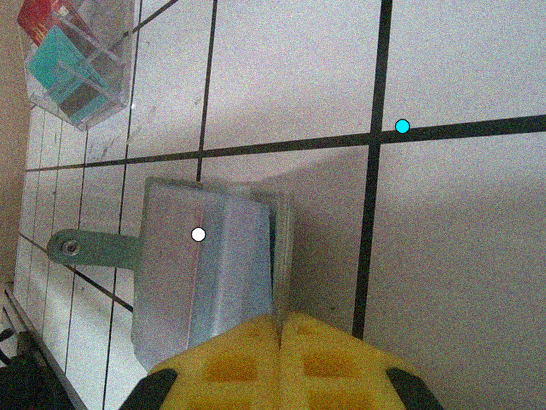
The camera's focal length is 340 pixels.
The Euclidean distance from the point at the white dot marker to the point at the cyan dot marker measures 87 millimetres.
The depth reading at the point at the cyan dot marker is 100 millimetres.
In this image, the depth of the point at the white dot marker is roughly 139 millimetres.
